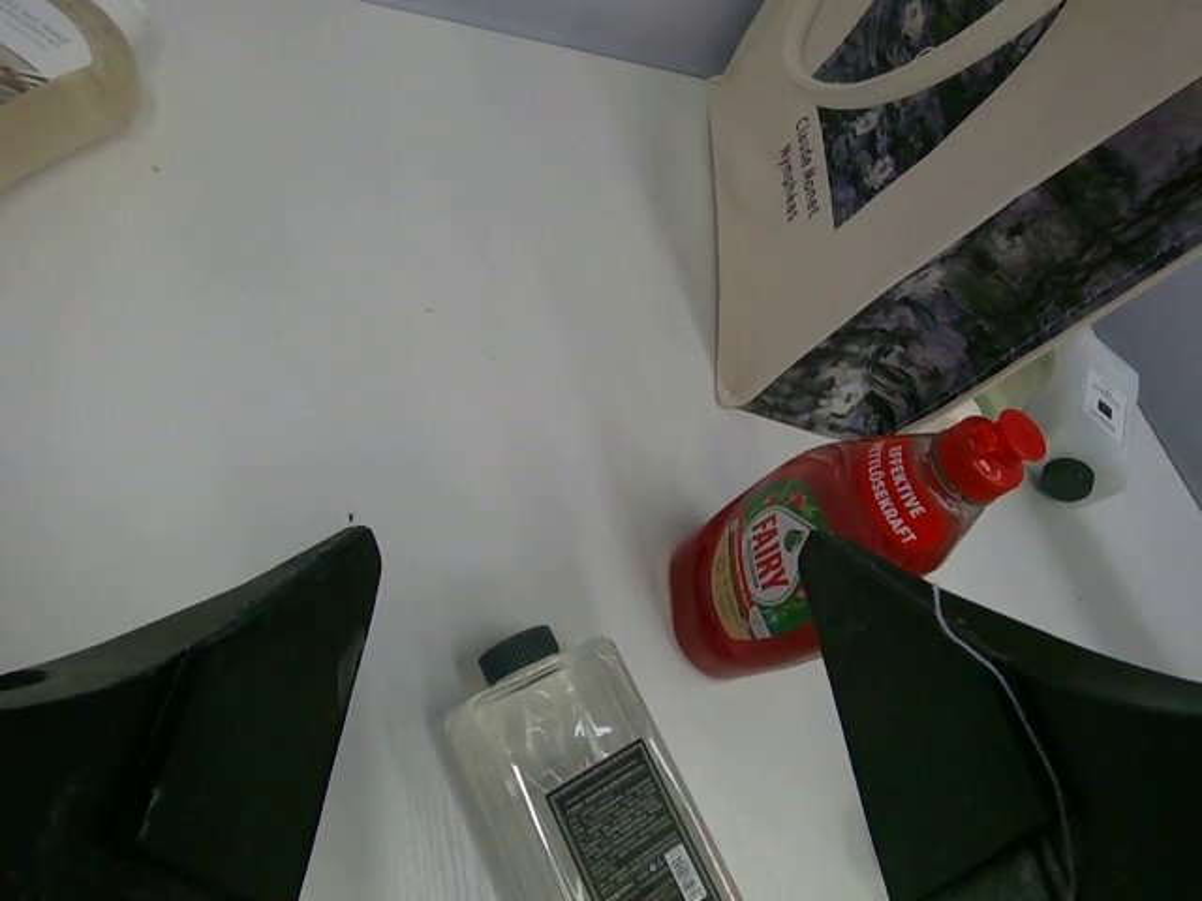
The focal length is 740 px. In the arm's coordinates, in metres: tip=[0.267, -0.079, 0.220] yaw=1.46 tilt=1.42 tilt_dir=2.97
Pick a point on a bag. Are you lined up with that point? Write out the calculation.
Bag: at (958, 188)
Where the gripper would land if it went straight down: (404, 729)
Gap right in the picture ≈ 0.205 m
Gap up in the picture ≈ 0.245 m
Picture right, in the arm's axes = (cos(yaw), sin(yaw)) = (cos(1.46), sin(1.46)) = (0.111, 0.994)
Picture up, in the arm's axes = (-sin(yaw), cos(yaw)) = (-0.994, 0.111)
Move = gap right × picture right + gap up × picture up = 0.205 × (0.111, 0.994) + 0.245 × (-0.994, 0.111) = (-0.221, 0.231) m
New position = tip + move = (0.267, -0.079) + (-0.221, 0.231) = (0.046, 0.152) m
Length of the move = √((-0.221)² + 0.231²) = 0.320 m
Lined up (within 0.02 m)? 0.320 ≥ 0.02, so no
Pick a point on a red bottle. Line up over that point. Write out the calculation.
Red bottle: at (904, 496)
Where the gripper would land if it went straight down: (404, 729)
Gap right in the picture ≈ 0.146 m
Gap up in the picture ≈ 0.069 m
Picture right, in the arm's axes = (cos(yaw), sin(yaw)) = (cos(1.46), sin(1.46)) = (0.111, 0.994)
Picture up, in the arm's axes = (-sin(yaw), cos(yaw)) = (-0.994, 0.111)
Move = gap right × picture right + gap up × picture up = 0.146 × (0.111, 0.994) + 0.069 × (-0.994, 0.111) = (-0.052, 0.153) m
New position = tip + move = (0.267, -0.079) + (-0.052, 0.153) = (0.215, 0.074) m
Length of the move = √((-0.052)² + 0.153²) = 0.162 m
Lined up to begin with (within 0.02 m)? 0.162 ≥ 0.02, so no
